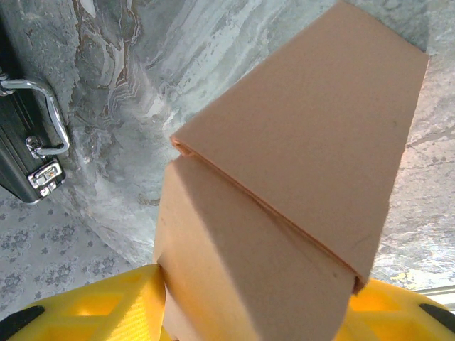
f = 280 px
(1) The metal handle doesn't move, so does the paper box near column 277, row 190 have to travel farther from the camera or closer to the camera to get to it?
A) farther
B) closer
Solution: A
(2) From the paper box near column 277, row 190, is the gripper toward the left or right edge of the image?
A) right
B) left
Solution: B
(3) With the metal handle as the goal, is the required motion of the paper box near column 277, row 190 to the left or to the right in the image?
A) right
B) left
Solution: B
